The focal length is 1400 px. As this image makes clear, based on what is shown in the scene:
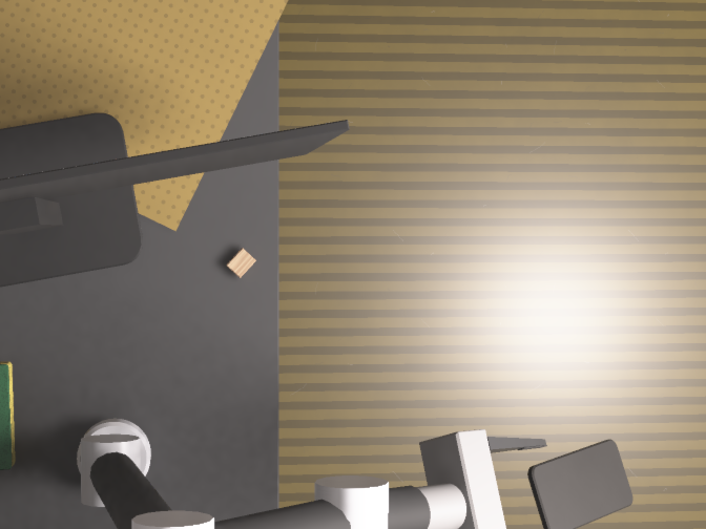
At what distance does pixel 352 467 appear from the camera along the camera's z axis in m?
2.30

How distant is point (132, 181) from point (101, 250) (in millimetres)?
224

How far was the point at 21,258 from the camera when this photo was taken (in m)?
1.52

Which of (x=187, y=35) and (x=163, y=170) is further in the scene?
(x=187, y=35)

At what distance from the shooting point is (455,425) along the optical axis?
2322 millimetres

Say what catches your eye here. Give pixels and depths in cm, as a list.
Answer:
- block [241, 262]: 154.8 cm
- phone [580, 486]: 135.9 cm
- monitor [23, 204]: 125.2 cm

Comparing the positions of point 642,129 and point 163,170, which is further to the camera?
point 642,129

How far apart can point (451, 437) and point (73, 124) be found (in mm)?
574

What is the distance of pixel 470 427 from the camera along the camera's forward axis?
232.5 centimetres

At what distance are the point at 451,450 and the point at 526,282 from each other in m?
1.12

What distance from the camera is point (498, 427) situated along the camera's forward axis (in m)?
2.33

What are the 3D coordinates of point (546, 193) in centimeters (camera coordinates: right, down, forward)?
(32.2, -11.8, 233.2)

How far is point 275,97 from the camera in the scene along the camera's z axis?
156.0 centimetres

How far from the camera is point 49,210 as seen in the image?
1386 mm

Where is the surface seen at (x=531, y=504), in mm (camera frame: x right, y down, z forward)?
(297, 401, 2342)

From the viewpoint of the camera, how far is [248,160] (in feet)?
4.32

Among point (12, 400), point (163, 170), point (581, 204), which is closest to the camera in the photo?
point (163, 170)

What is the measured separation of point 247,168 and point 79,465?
0.38 metres
